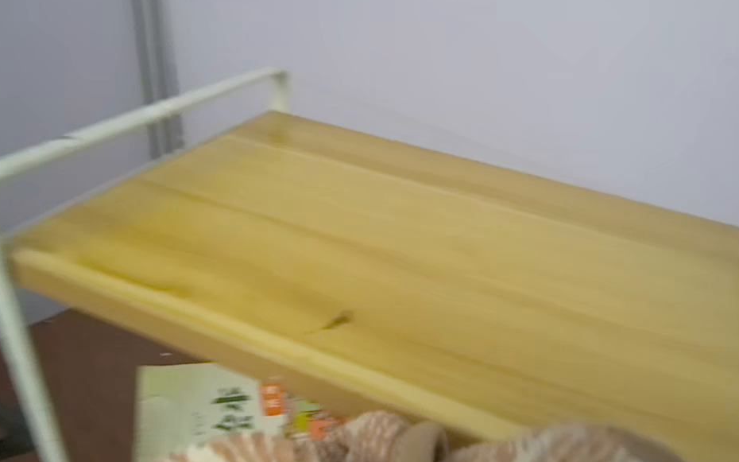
### Guess how far the point at (290, 304) is from the lens. Tell me briefly.
17.9 centimeters, roughly.

### Report the depth value at the point at (659, 309). Answer in a sentence.
I'd say 20.8 centimeters.

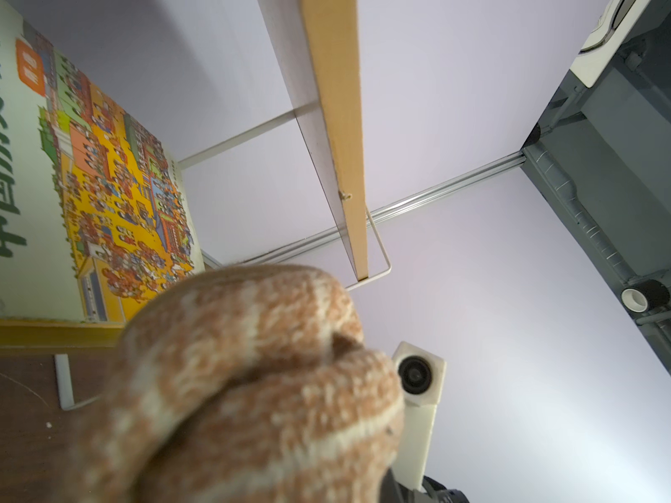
### Guess how far the point at (417, 155) is from the lens. Tell me briefly.
75.1 centimeters, roughly.

### Report the depth value at the point at (487, 327). Answer in a sentence.
I'd say 77.2 centimeters.

